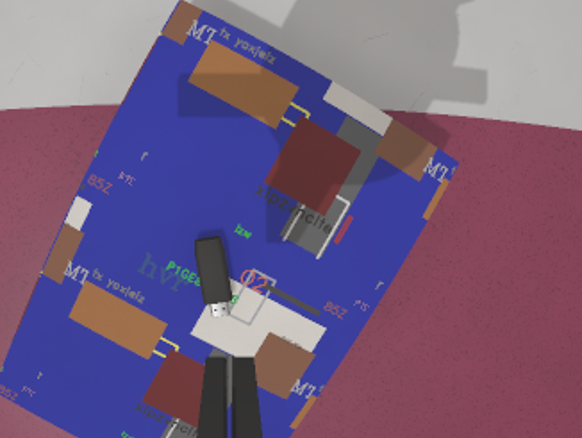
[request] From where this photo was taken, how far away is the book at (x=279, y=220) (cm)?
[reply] 21.8 centimetres.
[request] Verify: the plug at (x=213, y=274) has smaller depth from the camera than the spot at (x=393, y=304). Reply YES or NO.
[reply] YES.
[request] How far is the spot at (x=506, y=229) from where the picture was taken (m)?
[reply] 0.264 metres.
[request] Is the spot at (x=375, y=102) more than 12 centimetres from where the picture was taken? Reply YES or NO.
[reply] YES.
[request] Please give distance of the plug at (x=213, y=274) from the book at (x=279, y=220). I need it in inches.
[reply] 1.4 inches.
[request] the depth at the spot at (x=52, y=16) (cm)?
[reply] 21.9 centimetres.
